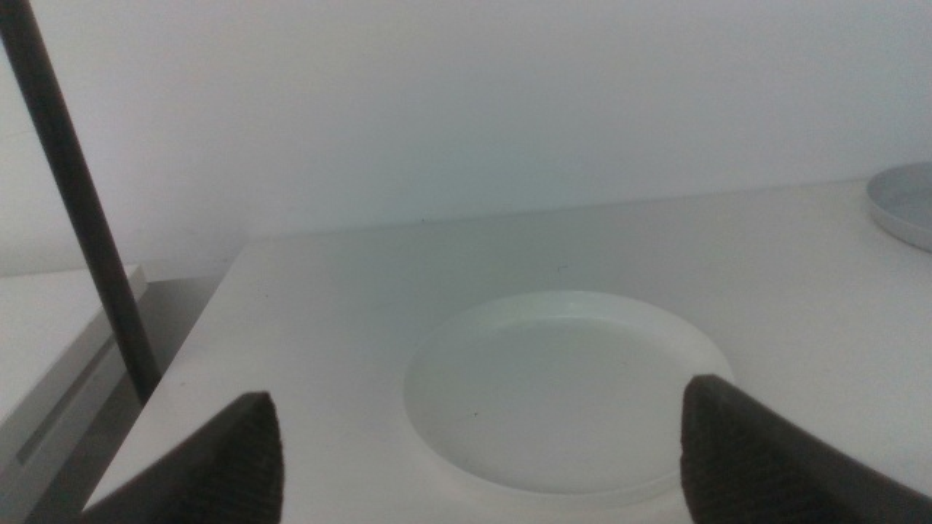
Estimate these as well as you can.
**Which side of the dark pole seen at x=80, y=205 do I put my fingers on to slide it farther from the gripper, right or left, in the camera view?
(A) left
(B) right**
B

**If I flick the dark pole seen at x=80, y=205 sideways toward whichever left-or-right border of the image is closest, does it go right or left?
(A) left
(B) right**
A

